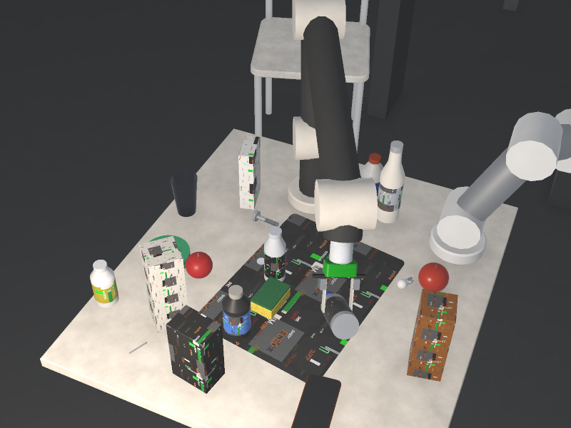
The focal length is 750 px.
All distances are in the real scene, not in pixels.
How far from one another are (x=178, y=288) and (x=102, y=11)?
2.849 meters

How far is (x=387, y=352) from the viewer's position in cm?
163.0

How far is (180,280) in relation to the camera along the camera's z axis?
158.2 centimetres

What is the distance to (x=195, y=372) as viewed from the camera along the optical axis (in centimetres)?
151.8

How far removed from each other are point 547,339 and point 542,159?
1065 millimetres

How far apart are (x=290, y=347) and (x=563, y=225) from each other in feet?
5.293

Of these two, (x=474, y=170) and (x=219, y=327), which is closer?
(x=219, y=327)

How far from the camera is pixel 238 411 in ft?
4.973

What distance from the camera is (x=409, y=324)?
1.688m

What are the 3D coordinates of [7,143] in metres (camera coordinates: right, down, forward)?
(-1.169, -0.299, 3.167)

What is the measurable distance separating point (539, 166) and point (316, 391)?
2.167 feet

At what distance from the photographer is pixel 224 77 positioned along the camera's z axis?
3.573 metres

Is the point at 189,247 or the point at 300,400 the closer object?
the point at 300,400

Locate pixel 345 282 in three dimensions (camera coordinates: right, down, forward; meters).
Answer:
(0.142, 0.163, 1.779)

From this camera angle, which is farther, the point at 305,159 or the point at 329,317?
the point at 305,159

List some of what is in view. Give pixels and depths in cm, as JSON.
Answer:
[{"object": "bottle", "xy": [391, 185], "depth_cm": 185.0}]

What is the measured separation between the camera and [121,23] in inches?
155.38

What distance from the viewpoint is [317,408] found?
151.4 centimetres
